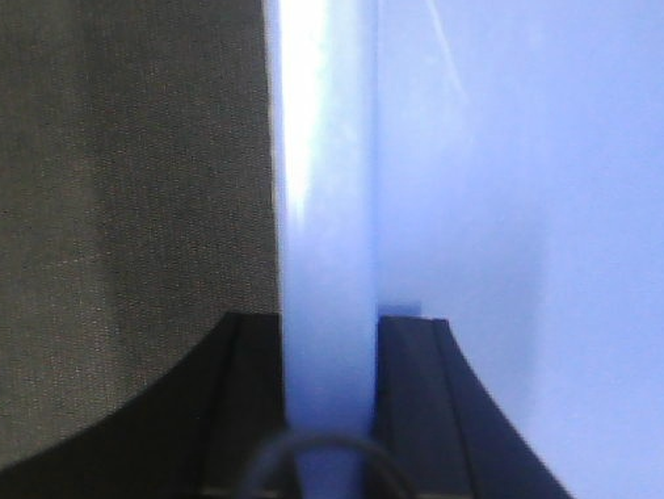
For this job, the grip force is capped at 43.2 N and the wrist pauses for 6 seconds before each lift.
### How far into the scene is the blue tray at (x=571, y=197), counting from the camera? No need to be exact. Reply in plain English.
About 140 mm.

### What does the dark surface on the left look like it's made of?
Woven fabric

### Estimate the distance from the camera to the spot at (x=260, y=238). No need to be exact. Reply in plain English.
The spot at (x=260, y=238) sits about 272 mm away.

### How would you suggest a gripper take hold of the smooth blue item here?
Pinch its raised edge between the two fingers and lift gently so it stays level.

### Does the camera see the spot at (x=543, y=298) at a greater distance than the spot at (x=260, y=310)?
nope

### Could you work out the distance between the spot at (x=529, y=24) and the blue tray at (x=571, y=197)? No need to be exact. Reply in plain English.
Roughly 37 mm in a straight line.

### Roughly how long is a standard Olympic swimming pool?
50 metres

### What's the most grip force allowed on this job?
The grip force is capped at 43.2 N.

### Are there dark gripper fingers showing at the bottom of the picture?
Yes, two dark fingers are visible at the bottom.

